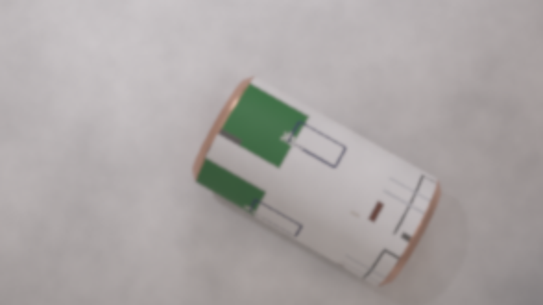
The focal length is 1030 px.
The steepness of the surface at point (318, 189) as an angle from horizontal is 9 degrees.
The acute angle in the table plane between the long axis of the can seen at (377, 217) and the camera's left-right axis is 30 degrees.
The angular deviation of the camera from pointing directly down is 4 degrees.
